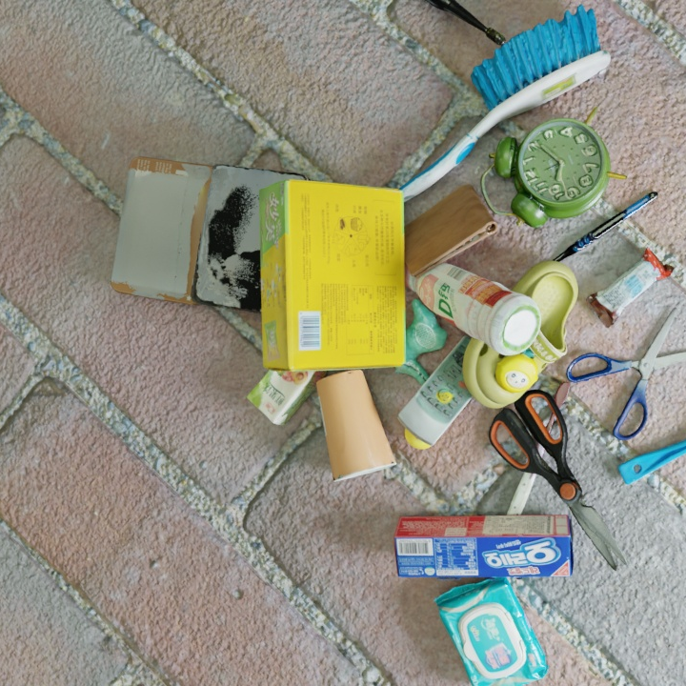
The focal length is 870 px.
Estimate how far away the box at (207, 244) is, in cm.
108.4
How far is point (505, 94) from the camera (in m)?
1.009
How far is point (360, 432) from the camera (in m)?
1.014
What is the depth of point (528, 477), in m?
1.039
